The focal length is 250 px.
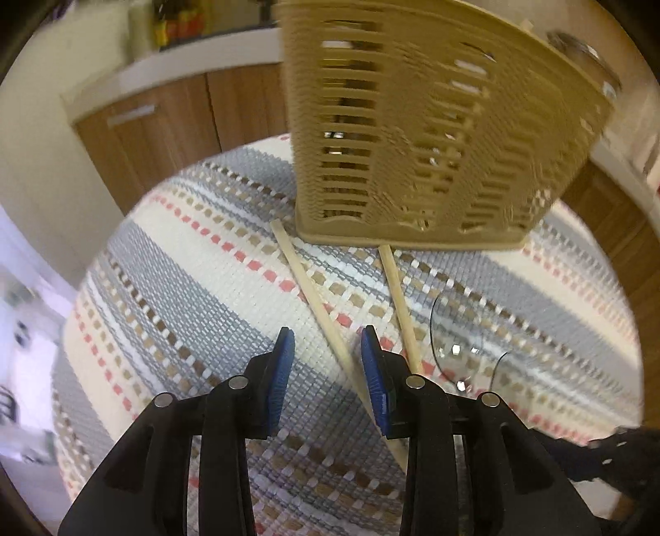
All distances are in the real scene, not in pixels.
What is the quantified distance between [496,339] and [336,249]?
0.118 meters

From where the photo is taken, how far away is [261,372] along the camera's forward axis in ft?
0.283

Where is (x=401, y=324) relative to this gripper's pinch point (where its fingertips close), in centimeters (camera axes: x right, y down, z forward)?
(4.0, -0.6, 0.4)

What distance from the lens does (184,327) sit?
132 millimetres

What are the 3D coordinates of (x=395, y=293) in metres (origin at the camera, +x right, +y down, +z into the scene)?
(0.038, 0.012, 0.143)

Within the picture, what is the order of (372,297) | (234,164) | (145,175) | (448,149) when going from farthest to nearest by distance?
(145,175), (234,164), (372,297), (448,149)

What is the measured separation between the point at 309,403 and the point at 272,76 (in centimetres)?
37.3

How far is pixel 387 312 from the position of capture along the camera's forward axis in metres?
0.140

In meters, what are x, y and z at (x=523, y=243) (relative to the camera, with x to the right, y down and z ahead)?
(0.159, -0.024, 0.164)

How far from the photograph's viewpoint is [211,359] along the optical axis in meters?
0.124

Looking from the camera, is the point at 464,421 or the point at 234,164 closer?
the point at 464,421

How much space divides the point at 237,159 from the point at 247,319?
15.9cm

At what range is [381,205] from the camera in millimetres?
134

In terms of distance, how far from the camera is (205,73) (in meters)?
0.251

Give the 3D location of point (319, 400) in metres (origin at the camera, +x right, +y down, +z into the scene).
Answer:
(-0.005, 0.063, 0.115)

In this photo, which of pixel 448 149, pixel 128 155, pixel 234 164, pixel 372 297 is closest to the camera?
pixel 448 149

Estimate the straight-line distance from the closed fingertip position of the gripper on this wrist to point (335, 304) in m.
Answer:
0.021

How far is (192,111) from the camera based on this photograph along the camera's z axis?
31.2cm

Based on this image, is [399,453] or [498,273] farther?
[498,273]

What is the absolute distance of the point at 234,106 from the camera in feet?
1.021

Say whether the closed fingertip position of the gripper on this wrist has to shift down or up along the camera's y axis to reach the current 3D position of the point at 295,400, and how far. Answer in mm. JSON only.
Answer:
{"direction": "down", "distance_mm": 29}

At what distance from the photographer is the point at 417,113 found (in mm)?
85

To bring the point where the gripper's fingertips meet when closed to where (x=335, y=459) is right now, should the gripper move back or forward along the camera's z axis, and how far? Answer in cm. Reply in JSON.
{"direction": "back", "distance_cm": 3.1}

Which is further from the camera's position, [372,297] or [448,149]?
[372,297]

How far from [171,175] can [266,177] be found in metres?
0.387

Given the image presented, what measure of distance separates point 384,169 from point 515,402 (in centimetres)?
15.4
